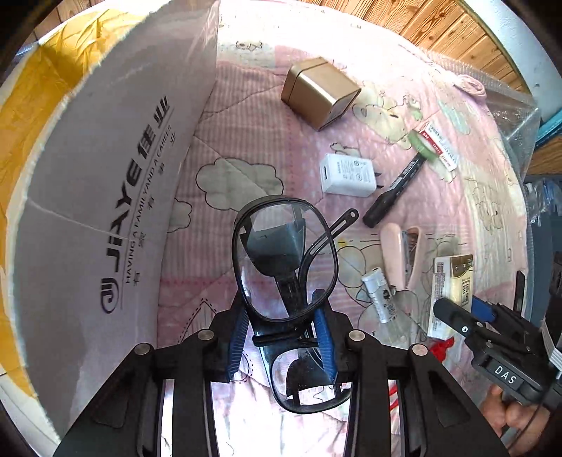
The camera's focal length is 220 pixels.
**Please tell me the depth of pixel <197, 211> as seen from the camera.
A. 177 mm
B. 81 mm**
A. 177 mm

**How far apart are pixel <245, 200> and pixel <363, 278> in real space, point to point?
A. 135 mm
B. 64 mm**
A. 135 mm

**What distance separates pixel <181, 220> from pixel <183, 324>?
A. 256 mm
B. 152 mm
C. 432 mm
D. 90 mm**
D. 90 mm

